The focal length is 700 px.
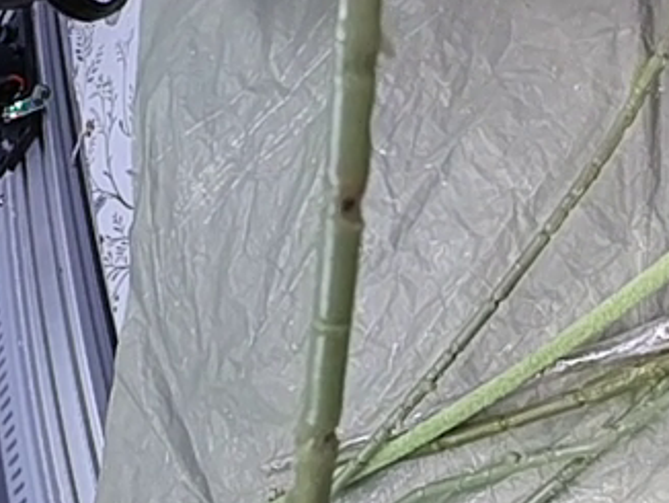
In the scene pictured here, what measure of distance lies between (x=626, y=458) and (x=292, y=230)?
162 millimetres

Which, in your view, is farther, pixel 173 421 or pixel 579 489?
pixel 173 421

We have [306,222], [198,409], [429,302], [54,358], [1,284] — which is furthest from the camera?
[1,284]

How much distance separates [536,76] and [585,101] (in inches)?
0.82

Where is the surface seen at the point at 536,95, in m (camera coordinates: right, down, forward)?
(0.072, -0.055, 0.236)

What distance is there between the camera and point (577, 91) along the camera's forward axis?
228 millimetres

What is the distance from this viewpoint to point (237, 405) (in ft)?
0.997

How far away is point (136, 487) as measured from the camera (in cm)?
32.5

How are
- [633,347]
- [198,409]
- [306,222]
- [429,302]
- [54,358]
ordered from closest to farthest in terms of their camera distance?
[633,347] → [429,302] → [306,222] → [198,409] → [54,358]

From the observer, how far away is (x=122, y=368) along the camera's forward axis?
1.155ft

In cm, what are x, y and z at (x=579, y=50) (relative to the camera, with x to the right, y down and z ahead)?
(8.7, -7.0, 22.9)

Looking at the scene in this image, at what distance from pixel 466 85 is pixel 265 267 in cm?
11.5

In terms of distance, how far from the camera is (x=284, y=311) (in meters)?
0.293

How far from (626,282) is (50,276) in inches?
14.74

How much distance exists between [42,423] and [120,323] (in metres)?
0.100

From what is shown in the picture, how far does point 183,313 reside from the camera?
0.333 m

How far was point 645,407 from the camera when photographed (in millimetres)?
187

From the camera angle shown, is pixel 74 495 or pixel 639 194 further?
pixel 74 495

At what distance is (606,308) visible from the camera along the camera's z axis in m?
0.193

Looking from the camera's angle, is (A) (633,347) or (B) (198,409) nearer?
(A) (633,347)

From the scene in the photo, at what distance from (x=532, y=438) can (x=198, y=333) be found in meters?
0.170

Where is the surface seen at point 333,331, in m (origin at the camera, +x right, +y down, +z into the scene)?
(0.000, 0.010, 0.085)

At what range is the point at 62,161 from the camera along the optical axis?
18.94 inches
